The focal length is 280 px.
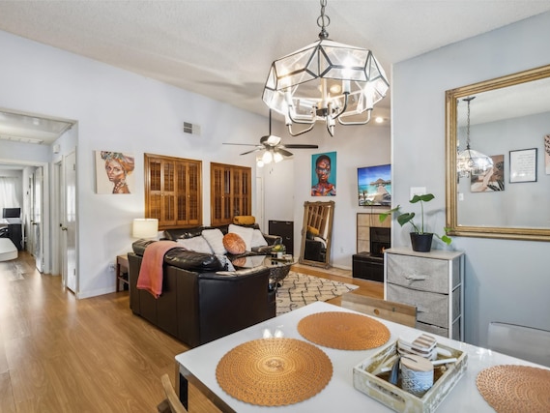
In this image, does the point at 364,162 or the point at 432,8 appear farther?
the point at 364,162

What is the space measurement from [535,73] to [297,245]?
16.8 feet

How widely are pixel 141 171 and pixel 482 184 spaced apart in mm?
4453

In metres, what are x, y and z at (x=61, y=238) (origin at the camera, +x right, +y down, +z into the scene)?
(-3.69, 0.55, 5.01)

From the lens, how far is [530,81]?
232 cm

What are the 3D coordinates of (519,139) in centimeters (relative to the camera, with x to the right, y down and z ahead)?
(212, -58, 237)

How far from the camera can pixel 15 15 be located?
2.94 m

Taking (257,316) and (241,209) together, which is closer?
(257,316)

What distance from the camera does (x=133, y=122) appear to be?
4373mm

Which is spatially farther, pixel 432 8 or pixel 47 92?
pixel 47 92

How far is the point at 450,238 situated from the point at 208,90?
4.29 m

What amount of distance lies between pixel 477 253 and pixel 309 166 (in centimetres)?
418

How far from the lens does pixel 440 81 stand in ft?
9.24

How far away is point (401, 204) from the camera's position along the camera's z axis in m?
3.12

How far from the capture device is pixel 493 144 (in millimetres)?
2500

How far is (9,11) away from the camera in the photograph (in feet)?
9.38

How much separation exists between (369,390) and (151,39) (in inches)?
150

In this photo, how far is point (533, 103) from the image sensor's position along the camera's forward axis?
2.32m

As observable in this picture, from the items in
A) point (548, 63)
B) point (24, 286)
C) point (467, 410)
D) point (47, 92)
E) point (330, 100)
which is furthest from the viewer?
point (24, 286)

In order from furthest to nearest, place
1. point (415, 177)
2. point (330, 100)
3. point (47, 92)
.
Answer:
1. point (47, 92)
2. point (415, 177)
3. point (330, 100)

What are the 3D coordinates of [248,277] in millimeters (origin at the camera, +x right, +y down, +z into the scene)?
(-235, 648, 2599)

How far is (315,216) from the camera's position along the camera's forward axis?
20.2ft

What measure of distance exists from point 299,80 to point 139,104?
12.5 feet
